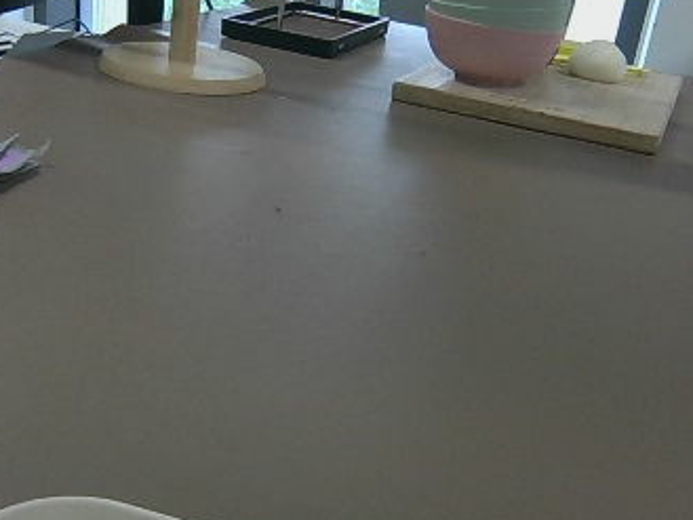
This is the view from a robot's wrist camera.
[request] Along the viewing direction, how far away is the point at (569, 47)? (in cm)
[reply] About 109.3 cm.
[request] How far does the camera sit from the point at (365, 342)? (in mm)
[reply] About 436 mm.
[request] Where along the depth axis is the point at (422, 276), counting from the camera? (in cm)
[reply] About 51.5 cm.
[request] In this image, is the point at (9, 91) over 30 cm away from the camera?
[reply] Yes.
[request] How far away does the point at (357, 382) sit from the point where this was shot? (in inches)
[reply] About 15.9 in.
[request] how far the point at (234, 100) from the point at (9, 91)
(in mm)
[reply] About 178 mm.
